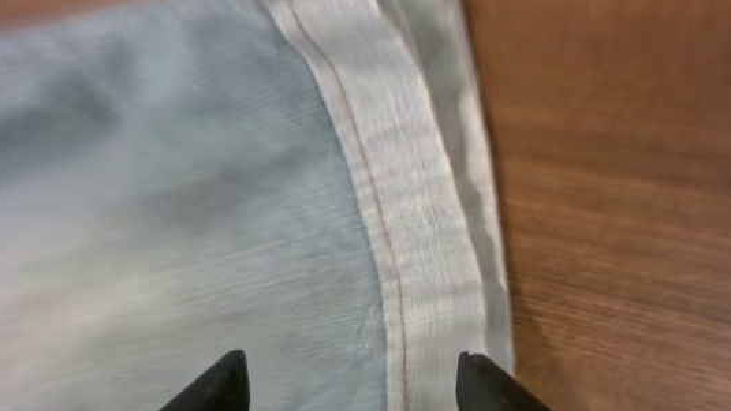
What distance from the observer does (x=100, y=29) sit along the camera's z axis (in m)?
0.22

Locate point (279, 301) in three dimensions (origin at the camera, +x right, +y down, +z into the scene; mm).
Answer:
(-34, 38, 175)

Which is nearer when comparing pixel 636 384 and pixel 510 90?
pixel 636 384

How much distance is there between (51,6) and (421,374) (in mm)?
260

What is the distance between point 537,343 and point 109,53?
228 millimetres

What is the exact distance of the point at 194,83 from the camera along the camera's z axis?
0.650ft

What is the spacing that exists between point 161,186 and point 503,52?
15.3 cm

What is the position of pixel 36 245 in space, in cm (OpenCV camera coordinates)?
(-16.3, 2.0, 21.6)

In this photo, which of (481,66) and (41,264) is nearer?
(481,66)

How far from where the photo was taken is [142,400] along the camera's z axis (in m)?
0.19

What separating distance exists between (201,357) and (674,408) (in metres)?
0.17

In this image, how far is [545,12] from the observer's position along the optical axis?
0.16m

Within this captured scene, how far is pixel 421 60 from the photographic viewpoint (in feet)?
0.54

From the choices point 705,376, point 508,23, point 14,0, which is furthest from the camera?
point 14,0

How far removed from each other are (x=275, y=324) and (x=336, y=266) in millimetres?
34

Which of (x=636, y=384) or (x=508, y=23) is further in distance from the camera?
(x=508, y=23)

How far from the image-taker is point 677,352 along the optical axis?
0.441ft

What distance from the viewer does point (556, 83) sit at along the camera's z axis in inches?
6.05

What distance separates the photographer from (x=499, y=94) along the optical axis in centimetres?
15.9

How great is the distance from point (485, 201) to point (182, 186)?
5.08 inches

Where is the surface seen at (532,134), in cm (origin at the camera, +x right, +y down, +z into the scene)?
(5.8, -2.5, 15.4)

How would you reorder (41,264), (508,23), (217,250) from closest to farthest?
(508,23) < (217,250) < (41,264)

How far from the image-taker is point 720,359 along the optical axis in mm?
131
